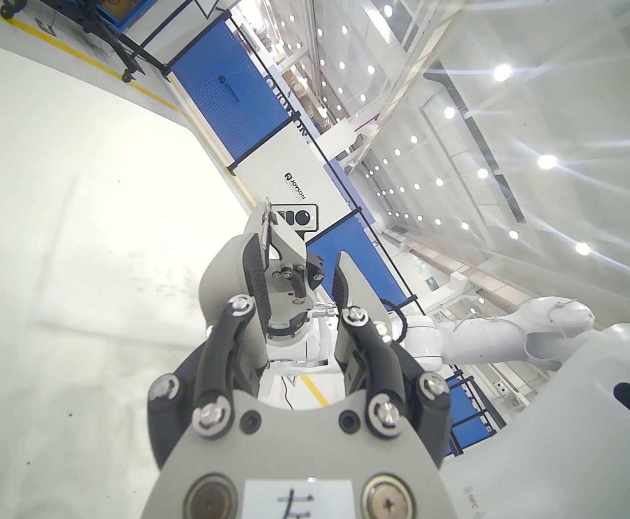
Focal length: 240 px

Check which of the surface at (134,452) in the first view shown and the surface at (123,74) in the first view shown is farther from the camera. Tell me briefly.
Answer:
The surface at (123,74) in the first view shown is further.
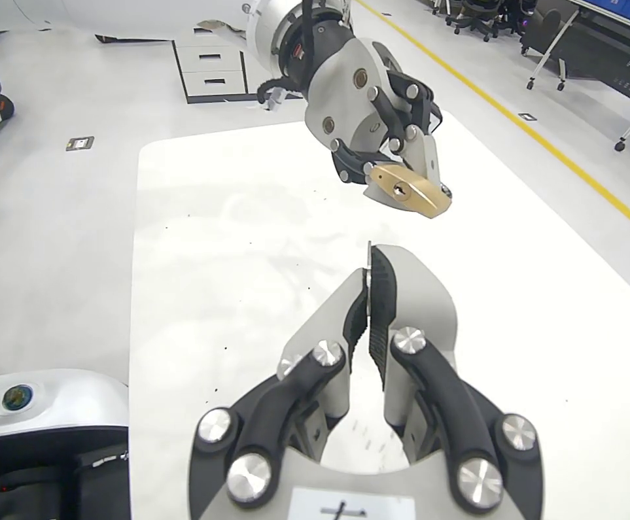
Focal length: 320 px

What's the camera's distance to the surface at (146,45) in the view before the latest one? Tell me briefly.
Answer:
Around 2.41 meters.
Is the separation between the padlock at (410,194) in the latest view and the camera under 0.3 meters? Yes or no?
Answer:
yes
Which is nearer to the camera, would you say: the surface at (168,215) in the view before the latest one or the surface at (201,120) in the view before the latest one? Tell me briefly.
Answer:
The closer one is the surface at (168,215) in the view before the latest one.
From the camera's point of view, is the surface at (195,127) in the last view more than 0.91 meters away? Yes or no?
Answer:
yes
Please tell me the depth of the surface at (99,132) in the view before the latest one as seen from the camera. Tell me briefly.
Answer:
The surface at (99,132) in the view before the latest one sits about 0.33 meters away.
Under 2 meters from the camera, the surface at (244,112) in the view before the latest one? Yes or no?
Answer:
no
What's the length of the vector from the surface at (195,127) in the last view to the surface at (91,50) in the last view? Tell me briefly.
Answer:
They're about 1.94 meters apart.
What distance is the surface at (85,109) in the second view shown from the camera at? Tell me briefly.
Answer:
About 2.16 meters.
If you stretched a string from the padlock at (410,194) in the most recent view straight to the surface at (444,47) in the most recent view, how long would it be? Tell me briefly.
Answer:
Around 4.03 meters, point to point.
